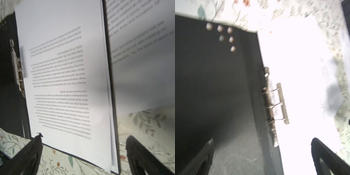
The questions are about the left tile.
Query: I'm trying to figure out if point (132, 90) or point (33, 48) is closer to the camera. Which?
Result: Point (132, 90)
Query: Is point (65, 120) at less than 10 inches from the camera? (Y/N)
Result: Y
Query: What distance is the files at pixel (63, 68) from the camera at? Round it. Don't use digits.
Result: Seven inches
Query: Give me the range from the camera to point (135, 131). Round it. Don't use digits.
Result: Five inches
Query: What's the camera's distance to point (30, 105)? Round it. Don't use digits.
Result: Nine inches
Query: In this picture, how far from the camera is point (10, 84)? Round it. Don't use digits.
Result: Eleven inches
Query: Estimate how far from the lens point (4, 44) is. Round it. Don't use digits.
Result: Eleven inches
